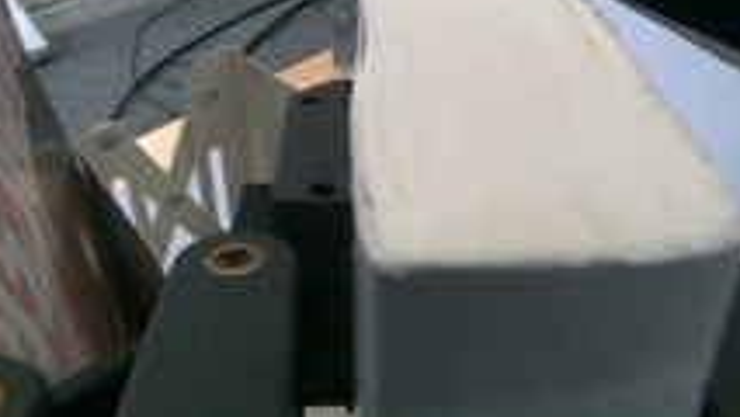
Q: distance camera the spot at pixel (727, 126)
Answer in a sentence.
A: The camera is separated from the spot at pixel (727, 126) by 57.3 cm.
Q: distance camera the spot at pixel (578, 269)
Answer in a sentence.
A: The camera is separated from the spot at pixel (578, 269) by 4.9 cm.
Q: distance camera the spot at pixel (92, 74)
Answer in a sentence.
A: The camera is separated from the spot at pixel (92, 74) by 160.6 cm.
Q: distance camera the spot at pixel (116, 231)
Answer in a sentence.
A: The camera is separated from the spot at pixel (116, 231) by 31.7 cm.
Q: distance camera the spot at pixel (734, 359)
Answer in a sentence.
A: The camera is separated from the spot at pixel (734, 359) by 6.5 cm.
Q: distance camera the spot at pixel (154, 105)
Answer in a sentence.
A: The camera is separated from the spot at pixel (154, 105) by 154.5 cm.
